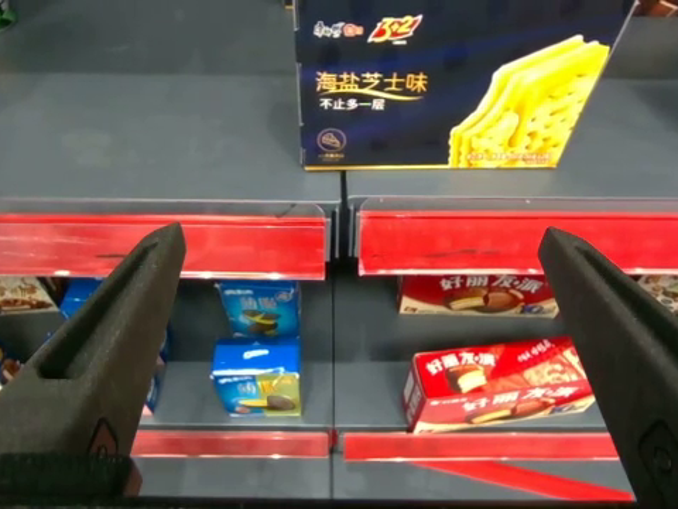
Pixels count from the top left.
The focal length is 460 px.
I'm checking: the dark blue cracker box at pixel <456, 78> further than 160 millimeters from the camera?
yep

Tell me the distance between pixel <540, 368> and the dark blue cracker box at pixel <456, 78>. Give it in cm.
39.3 centimeters

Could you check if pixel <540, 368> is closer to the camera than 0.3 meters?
nope

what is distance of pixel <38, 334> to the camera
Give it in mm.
669 millimeters

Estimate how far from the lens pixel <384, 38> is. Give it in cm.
21.8 centimeters

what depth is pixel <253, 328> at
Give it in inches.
24.6 inches

